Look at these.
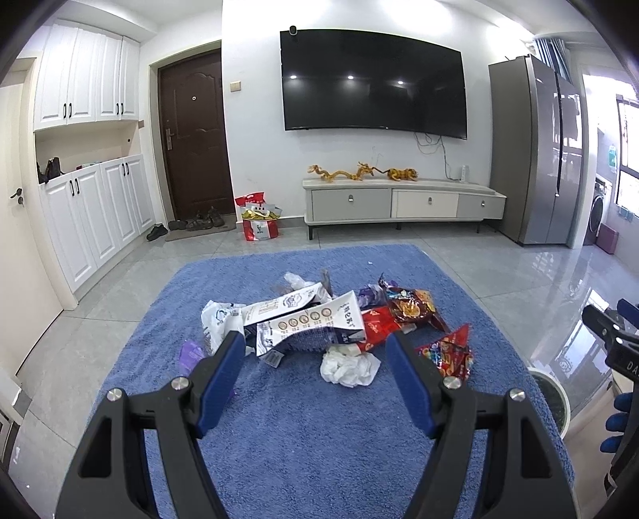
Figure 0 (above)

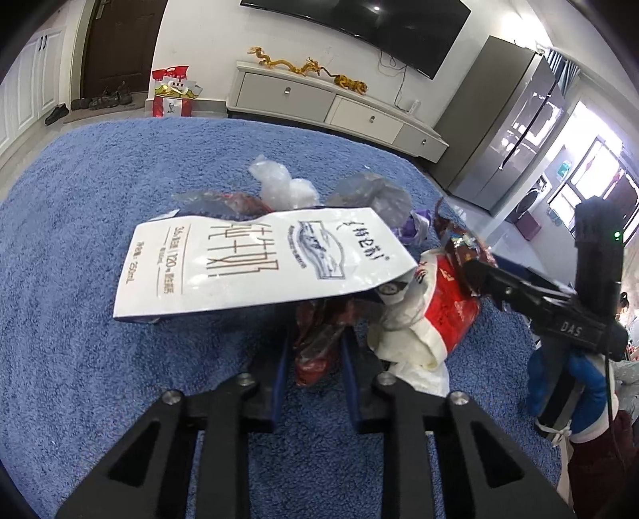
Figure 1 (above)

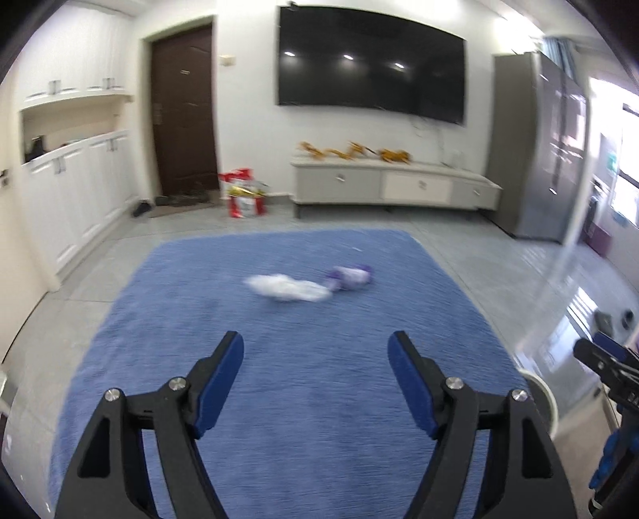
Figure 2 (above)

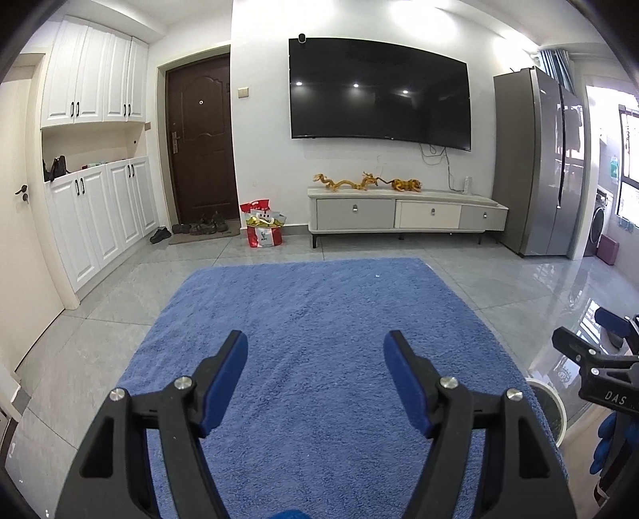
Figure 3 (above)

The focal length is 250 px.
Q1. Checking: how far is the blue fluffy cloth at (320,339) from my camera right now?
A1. 356 mm.

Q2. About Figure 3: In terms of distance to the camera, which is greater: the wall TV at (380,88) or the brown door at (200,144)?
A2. The brown door.

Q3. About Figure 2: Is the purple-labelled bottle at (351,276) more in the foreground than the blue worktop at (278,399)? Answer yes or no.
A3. No.

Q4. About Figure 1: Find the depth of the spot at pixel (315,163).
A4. 250 mm.

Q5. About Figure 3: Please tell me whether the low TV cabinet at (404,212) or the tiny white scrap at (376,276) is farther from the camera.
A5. The low TV cabinet.

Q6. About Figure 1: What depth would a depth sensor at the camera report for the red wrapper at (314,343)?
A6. 108 mm.

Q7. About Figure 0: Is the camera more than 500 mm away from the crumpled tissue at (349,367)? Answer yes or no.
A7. No.

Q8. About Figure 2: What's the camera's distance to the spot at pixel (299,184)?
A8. 1595 mm.

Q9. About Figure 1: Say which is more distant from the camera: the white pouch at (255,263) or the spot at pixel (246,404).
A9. The white pouch at (255,263).

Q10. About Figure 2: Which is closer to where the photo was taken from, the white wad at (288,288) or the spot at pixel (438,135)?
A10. The white wad at (288,288).

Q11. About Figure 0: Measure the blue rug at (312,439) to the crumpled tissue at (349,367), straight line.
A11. 90 mm.

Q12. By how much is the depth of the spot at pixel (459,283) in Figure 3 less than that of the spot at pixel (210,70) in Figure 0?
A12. 457 mm.

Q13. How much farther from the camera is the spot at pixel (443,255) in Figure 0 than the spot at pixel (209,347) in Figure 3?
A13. 1163 mm.

